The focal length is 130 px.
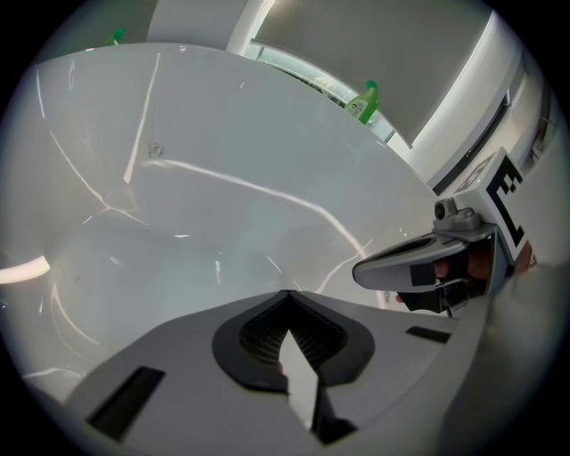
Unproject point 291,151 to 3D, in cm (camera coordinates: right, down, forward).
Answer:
(1.2, -14.4, 24.0)

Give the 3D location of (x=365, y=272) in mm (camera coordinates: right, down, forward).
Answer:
(79, 46, 117)

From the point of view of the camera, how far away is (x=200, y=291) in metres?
0.271

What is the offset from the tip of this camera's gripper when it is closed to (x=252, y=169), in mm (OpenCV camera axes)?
(-76, -170, 151)

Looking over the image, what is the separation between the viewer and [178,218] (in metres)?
0.273

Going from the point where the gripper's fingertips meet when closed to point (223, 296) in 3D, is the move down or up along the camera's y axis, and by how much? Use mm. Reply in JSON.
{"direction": "down", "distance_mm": 118}

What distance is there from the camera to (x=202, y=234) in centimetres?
30.5

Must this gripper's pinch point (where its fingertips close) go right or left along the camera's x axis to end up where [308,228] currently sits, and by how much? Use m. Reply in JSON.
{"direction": "right", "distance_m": 0.050}

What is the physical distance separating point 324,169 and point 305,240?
183 mm

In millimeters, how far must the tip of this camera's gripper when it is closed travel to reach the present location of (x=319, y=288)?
277

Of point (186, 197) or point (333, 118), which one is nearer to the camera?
point (333, 118)

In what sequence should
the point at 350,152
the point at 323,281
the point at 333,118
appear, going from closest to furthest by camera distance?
the point at 333,118
the point at 350,152
the point at 323,281

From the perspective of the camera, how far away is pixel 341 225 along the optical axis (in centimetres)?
30.3

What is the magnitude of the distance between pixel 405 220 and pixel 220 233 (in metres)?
0.433

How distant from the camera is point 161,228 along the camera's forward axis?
26.4 centimetres

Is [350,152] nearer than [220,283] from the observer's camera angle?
Yes

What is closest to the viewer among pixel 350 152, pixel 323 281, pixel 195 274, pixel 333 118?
pixel 333 118

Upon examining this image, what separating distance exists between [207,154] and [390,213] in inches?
15.66

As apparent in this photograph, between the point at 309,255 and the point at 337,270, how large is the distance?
83 millimetres

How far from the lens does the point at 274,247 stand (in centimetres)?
36.6

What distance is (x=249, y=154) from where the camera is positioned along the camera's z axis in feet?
0.782

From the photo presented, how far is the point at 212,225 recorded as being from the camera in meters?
0.307

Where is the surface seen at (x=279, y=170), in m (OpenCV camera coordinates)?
(-0.013, -0.116, 0.267)

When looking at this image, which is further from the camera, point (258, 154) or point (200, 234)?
point (200, 234)

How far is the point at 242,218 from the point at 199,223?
10.6 centimetres

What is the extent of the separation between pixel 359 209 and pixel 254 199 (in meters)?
0.241

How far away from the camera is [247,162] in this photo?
249 mm
